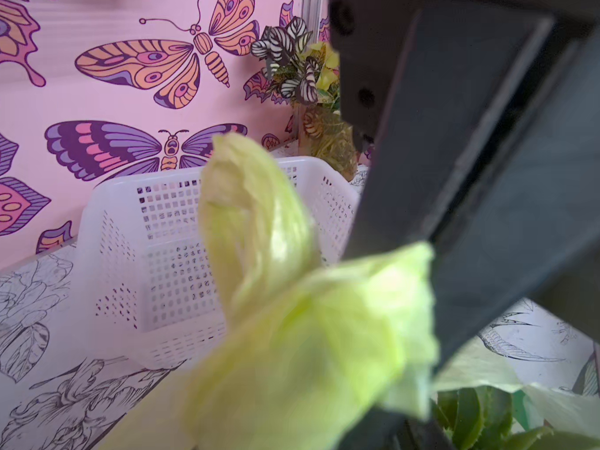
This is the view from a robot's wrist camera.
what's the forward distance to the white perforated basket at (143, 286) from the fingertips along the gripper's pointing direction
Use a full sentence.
The forward distance from the fingertips along the gripper's axis to the white perforated basket at (143, 286) is 10.2 inches.
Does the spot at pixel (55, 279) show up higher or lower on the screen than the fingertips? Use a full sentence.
In the picture, the spot at pixel (55, 279) appears higher than the fingertips.
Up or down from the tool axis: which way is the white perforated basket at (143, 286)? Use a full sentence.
In gripper coordinates, the vertical direction toward the white perforated basket at (143, 286) is down.
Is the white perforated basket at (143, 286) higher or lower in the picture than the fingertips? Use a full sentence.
In the picture, the white perforated basket at (143, 286) appears higher than the fingertips.
